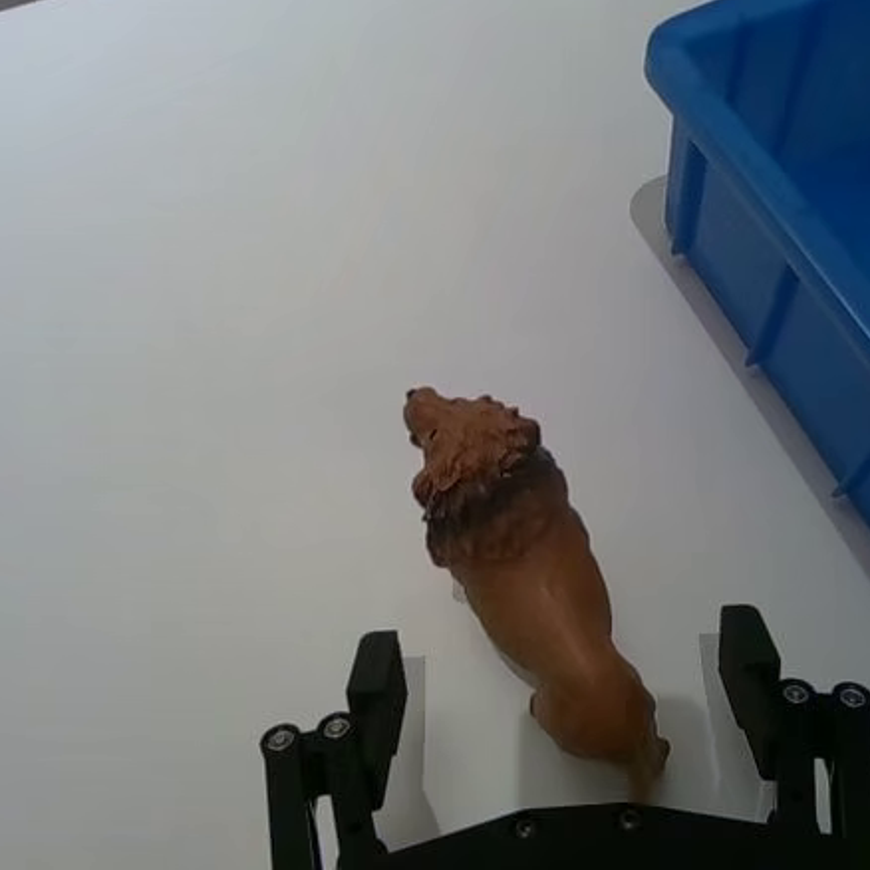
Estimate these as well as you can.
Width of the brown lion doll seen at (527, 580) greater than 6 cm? nope
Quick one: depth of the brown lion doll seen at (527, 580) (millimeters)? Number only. 150
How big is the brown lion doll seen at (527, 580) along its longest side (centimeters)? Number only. 7.4
